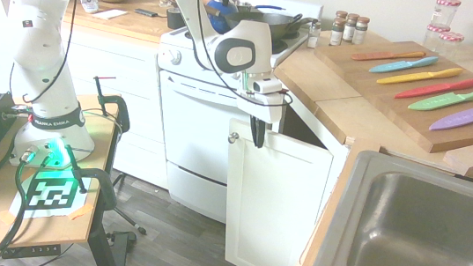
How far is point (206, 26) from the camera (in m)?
0.911
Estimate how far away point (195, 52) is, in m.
0.932
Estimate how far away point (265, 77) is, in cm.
91.9
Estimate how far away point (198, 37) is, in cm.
91.1
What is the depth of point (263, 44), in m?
0.887
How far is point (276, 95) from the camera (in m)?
0.900
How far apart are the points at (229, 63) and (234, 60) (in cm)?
1.5
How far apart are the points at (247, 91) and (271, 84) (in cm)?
9.8
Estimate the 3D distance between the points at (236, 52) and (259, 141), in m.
0.284
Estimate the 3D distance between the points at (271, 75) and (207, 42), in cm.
19.0
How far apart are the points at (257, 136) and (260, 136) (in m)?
0.009
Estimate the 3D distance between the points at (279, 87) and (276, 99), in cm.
3.2
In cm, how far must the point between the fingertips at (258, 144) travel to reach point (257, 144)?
1.4
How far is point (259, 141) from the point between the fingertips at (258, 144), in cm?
1.8
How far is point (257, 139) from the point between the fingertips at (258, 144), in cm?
2.7
